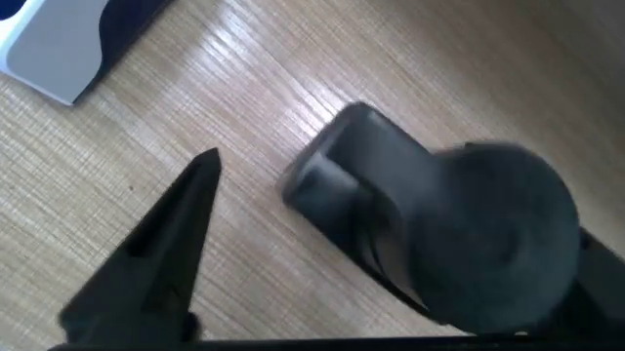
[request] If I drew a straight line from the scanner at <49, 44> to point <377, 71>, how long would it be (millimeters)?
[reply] That's roughly 148 mm.
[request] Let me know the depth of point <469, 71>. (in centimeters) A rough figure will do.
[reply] That's 18 cm.
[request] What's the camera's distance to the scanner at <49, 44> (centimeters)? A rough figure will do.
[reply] 13 cm from the camera.
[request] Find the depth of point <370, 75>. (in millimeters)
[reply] About 164 mm from the camera.
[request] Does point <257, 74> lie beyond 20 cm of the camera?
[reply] no
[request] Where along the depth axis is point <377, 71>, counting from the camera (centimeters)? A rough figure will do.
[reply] Point <377, 71> sits about 16 cm away.
